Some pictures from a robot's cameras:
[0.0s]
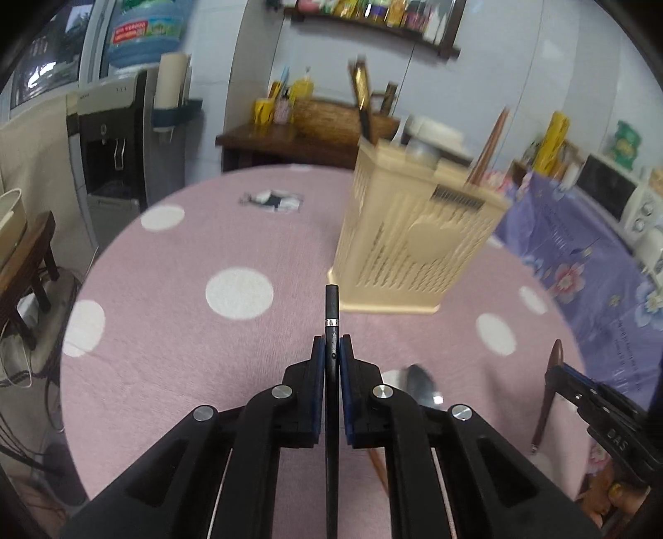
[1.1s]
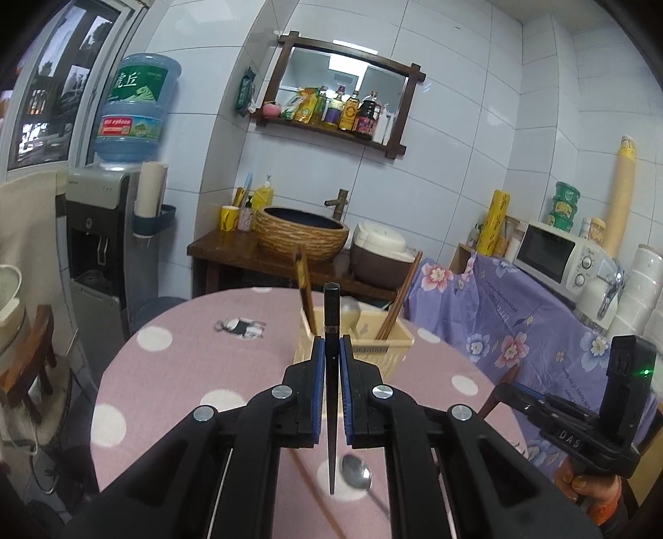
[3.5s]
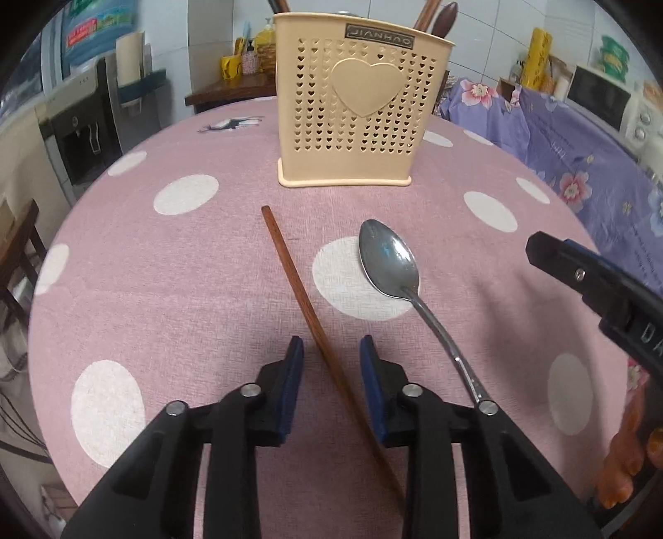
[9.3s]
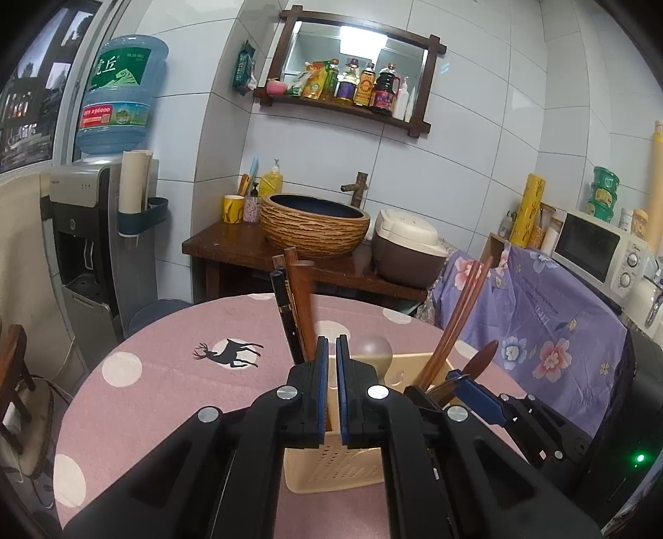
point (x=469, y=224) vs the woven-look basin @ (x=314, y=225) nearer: woven-look basin @ (x=314, y=225)
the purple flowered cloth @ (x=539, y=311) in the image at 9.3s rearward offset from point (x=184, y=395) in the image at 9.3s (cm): 45.6
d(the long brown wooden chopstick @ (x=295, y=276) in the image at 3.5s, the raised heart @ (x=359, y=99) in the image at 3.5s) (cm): 14.1
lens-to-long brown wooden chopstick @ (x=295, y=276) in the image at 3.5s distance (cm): 15.2
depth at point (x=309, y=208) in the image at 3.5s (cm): 20.0
